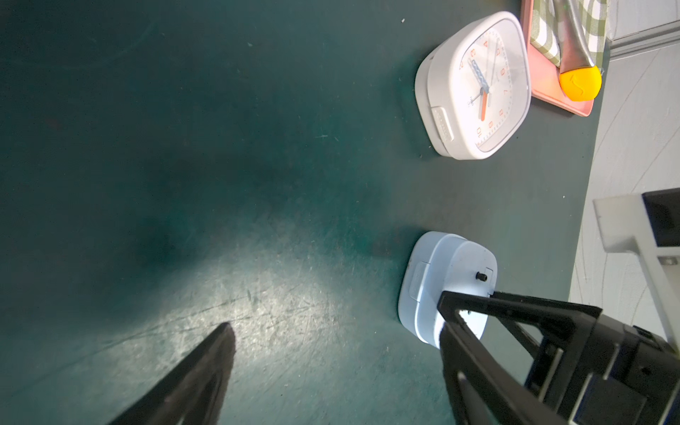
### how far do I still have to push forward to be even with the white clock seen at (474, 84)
The white clock seen at (474, 84): 12.7 cm.

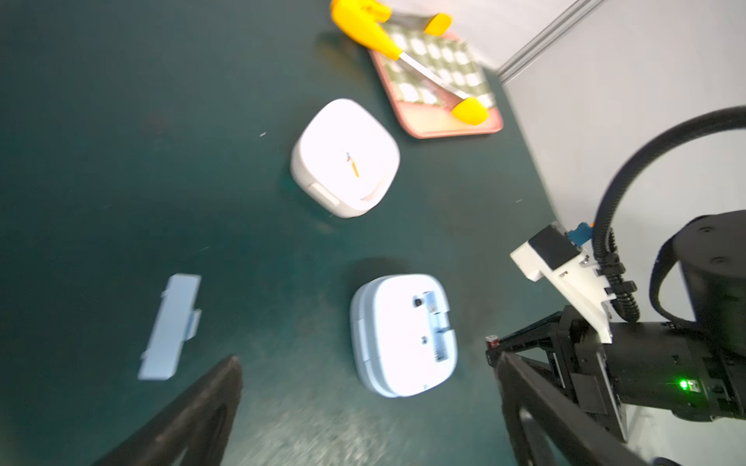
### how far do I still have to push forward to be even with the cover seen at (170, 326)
The cover seen at (170, 326): 5.5 cm.

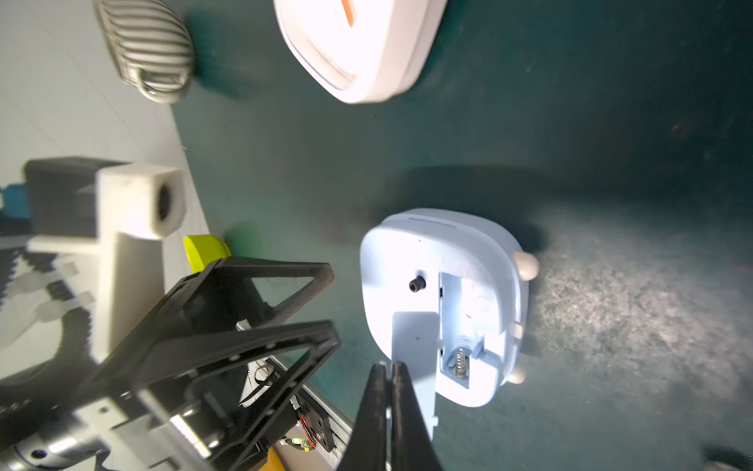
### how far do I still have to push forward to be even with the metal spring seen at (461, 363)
The metal spring seen at (461, 363): 3.1 cm.

